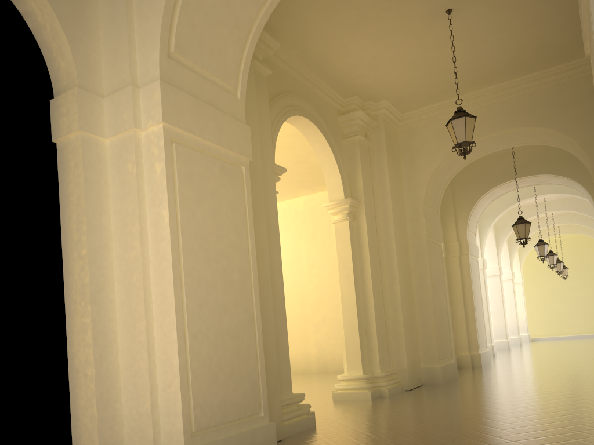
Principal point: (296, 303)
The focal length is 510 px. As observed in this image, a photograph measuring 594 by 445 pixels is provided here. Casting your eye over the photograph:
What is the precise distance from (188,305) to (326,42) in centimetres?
641

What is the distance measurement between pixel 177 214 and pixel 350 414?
5.05 meters

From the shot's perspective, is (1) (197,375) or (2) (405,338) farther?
(2) (405,338)

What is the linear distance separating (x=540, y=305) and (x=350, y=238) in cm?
2879

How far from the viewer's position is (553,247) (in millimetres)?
34713

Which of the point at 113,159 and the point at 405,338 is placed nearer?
the point at 113,159

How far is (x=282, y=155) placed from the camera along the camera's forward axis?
14778 millimetres

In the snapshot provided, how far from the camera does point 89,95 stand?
5058mm

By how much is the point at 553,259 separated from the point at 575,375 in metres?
11.1

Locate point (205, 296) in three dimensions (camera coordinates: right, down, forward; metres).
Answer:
(-0.94, -0.07, 5.22)

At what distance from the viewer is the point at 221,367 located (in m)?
5.32

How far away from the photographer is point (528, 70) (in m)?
10.7

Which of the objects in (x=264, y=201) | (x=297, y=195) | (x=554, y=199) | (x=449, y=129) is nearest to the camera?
(x=264, y=201)

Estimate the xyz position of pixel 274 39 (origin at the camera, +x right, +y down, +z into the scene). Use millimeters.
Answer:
(-357, -4223, 8125)

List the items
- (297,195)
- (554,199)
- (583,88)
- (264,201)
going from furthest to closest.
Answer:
(554,199) → (297,195) → (583,88) → (264,201)

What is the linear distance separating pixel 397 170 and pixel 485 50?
10.6 feet

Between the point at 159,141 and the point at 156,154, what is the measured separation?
130mm

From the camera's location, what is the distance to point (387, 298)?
1161 centimetres

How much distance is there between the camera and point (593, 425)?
628 centimetres

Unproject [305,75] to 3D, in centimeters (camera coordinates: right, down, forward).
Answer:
(16, -448, 994)

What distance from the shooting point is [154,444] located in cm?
483

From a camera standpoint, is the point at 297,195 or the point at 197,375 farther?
the point at 297,195

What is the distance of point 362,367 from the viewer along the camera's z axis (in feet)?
35.3
